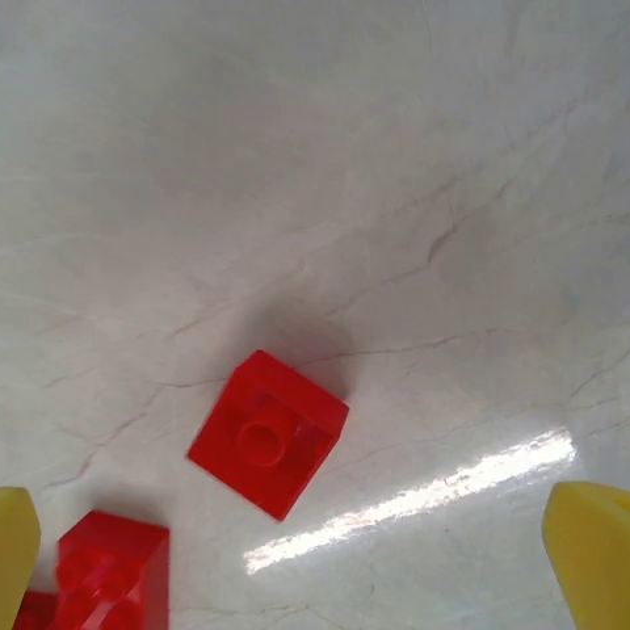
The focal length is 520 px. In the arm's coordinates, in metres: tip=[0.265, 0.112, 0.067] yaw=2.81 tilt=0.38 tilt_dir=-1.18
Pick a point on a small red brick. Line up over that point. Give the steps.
Small red brick: pixel (267, 435)
Going straight down, the gripper lands at: (327, 429)
Gap right in the image ≈ -0.016 m
Gap up in the image ≈ -0.005 m
Image right, in the arm's axes = (cos(yaw), sin(yaw)) = (cos(2.81), sin(2.81)) = (-0.946, 0.326)
Image up, in the arm's axes = (-sin(yaw), cos(yaw)) = (-0.326, -0.946)
Move = gap right × image right + gap up × image up = -0.016 × (-0.946, 0.326) + (-0.005) × (-0.326, -0.946) = (0.017, 0.000) m
New position = tip + move = (0.265, 0.112) + (0.017, 0.000) = (0.282, 0.112) m
Distance to move = √(0.017² + 0.000²) = 0.017 m
Lined up before the move (within 0.02 m)? 0.017 < 0.02, so yes
